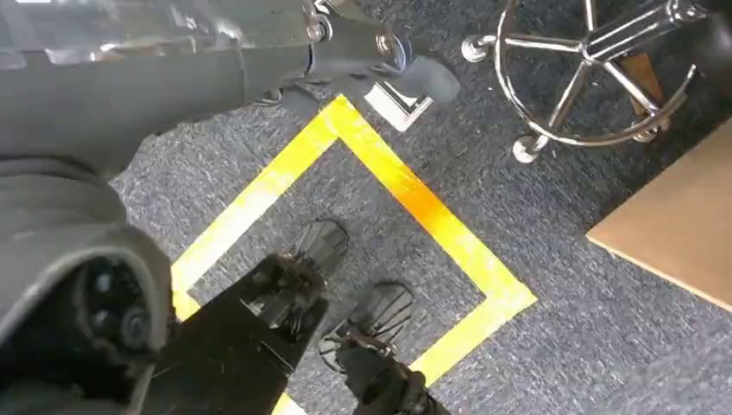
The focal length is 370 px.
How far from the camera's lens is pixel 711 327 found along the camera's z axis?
73.7cm

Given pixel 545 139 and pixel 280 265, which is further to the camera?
pixel 545 139

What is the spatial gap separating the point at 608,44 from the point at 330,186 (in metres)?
0.535

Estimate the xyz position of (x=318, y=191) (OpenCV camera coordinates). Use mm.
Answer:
(-113, -37, 782)

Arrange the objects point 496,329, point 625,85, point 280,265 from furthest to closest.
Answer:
1. point 496,329
2. point 625,85
3. point 280,265

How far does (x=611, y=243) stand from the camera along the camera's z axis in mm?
648

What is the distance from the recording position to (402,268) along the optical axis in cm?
78.9

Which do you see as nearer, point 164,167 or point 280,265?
point 280,265

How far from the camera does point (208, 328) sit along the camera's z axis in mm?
297

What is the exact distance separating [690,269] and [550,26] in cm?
48.1

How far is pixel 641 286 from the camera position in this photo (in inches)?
29.12

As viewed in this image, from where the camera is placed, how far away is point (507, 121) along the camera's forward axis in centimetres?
72.1

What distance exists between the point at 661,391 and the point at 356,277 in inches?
26.48

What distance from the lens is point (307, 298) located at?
37.7 centimetres

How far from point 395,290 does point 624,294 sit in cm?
46.6

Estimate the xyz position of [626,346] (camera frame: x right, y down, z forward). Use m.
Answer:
(0.525, 0.283, 0.754)

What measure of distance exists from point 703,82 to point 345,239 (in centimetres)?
75.1

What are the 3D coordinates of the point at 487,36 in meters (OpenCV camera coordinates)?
(0.201, -0.300, 0.640)

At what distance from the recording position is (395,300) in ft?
2.583

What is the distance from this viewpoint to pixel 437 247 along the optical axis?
774 millimetres

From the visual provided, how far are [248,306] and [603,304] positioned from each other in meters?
0.724

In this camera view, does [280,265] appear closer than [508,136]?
Yes

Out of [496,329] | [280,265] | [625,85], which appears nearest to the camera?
[280,265]
